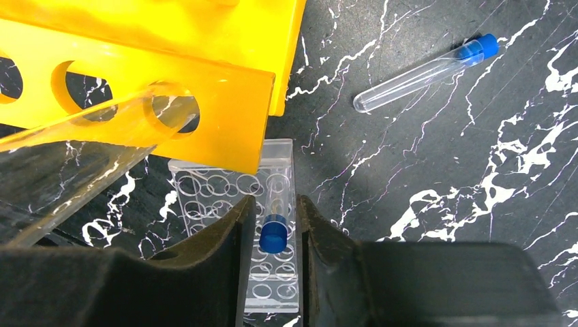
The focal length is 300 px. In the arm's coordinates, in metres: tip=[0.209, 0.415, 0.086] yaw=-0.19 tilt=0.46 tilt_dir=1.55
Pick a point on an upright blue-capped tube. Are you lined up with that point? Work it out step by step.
Upright blue-capped tube: at (273, 234)
Spot straight below the gripper: (273, 201)
Gap right in the picture: about 0.002 m
Gap up in the picture: about -0.006 m
Picture right, in the arm's axes = (cos(yaw), sin(yaw)) = (cos(-0.19), sin(-0.19)) = (0.982, -0.189)
Picture up, in the arm's axes = (-sin(yaw), cos(yaw)) = (0.189, 0.982)
Move = gap right * picture right + gap up * picture up = 0.002 * (0.982, -0.189) + (-0.006) * (0.189, 0.982) = (0.001, -0.006) m
New position = tip + move = (0.209, 0.415) + (0.001, -0.006) = (0.210, 0.409) m
Length of the move = sqrt(0.001^2 + (-0.006)^2) = 0.006 m
Lined up (within 0.02 m)? 0.006 < 0.02, so yes
